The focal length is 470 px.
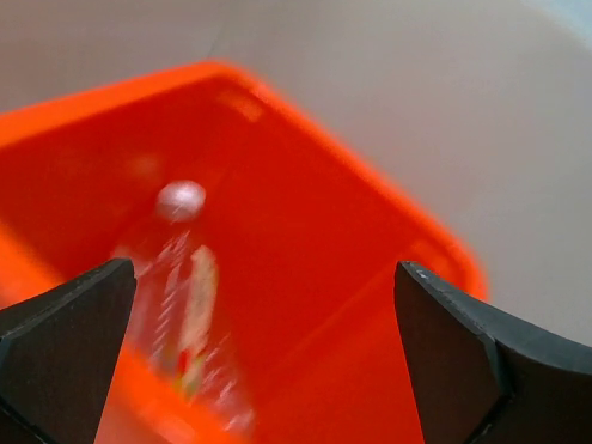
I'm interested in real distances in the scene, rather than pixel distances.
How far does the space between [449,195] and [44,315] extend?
1.782 ft

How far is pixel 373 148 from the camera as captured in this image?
605 millimetres

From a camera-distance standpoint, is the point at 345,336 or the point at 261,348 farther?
the point at 261,348

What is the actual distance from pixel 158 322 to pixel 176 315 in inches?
0.65

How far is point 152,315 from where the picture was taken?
361mm

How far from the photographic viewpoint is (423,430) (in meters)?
0.12

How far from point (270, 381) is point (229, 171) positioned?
22.6 cm

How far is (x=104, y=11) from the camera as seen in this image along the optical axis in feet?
1.55

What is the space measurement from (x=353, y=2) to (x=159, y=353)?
1.467ft

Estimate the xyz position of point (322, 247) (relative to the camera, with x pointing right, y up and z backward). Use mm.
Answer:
(24, -23, -439)

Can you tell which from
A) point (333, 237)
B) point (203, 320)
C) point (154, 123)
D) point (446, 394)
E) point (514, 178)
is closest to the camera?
point (446, 394)

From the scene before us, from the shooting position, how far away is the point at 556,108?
0.49 metres

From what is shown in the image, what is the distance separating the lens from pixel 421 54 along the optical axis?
21.27 inches

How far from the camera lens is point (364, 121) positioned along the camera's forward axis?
1.964 ft

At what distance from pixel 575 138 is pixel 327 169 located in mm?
280

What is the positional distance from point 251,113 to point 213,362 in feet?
0.81

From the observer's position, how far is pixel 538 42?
483 mm

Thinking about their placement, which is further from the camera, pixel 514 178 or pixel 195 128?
pixel 514 178

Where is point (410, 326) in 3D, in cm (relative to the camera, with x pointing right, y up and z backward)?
(3.2, -2.9, -13.2)

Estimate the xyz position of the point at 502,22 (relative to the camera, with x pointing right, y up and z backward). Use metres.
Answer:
(0.216, 0.208, -0.492)

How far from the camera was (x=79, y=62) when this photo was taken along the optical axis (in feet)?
1.62

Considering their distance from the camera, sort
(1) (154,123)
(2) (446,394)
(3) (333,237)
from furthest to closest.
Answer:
(3) (333,237) > (1) (154,123) > (2) (446,394)

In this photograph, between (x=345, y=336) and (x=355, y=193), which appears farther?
(x=345, y=336)
